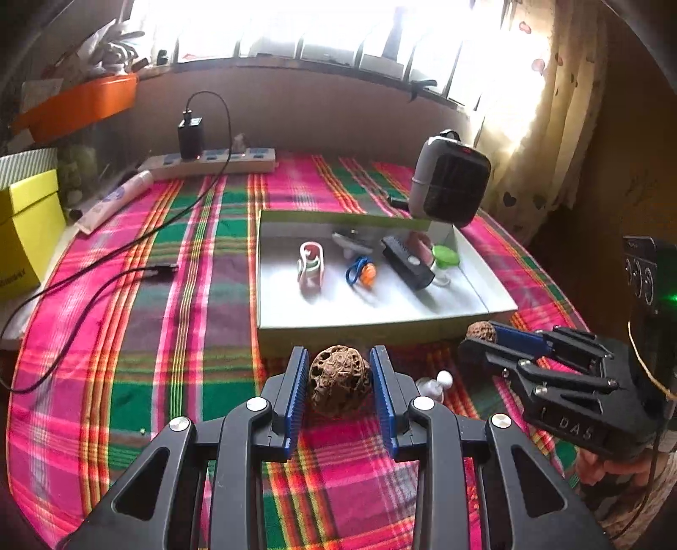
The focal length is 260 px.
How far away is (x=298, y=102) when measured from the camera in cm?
46.7

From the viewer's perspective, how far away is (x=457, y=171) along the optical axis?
1.022 feet

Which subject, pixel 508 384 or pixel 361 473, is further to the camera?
pixel 508 384

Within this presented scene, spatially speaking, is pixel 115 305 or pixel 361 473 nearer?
pixel 361 473

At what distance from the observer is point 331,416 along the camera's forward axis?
4.03 inches

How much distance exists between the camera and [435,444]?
59 mm

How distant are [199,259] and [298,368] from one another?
0.187 metres

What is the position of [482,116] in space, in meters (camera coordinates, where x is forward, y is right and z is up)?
(0.551, 0.419, 0.499)

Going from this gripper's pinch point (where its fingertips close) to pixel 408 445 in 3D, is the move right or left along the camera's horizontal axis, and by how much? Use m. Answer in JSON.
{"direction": "right", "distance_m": 0.021}

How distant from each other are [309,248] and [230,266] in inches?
3.03

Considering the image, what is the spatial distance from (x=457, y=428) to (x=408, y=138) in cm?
70.3

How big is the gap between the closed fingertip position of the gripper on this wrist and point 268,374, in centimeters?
6.4

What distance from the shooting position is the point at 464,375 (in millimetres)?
195

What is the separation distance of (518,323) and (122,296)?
1.383 ft

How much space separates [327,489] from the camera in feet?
0.392

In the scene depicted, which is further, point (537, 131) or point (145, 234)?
point (537, 131)

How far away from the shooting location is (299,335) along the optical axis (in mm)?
162

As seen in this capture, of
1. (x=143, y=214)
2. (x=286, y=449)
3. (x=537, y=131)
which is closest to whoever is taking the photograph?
(x=286, y=449)

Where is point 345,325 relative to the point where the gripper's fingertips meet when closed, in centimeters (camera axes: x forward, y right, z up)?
(3.4, 0.4, 1.1)

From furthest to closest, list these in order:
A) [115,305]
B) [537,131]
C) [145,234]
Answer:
[537,131]
[145,234]
[115,305]

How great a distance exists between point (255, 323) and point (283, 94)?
0.515 metres

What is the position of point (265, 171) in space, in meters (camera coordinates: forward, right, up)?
(0.401, -0.123, 0.196)

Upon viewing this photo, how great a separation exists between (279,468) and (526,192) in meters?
0.956

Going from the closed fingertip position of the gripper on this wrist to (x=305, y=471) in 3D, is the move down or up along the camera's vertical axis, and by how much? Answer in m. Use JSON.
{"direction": "down", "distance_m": 0.074}

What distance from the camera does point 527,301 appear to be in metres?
0.291

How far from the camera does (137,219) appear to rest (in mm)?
257

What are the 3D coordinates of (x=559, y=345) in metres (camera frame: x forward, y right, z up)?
(0.135, 0.159, -0.042)
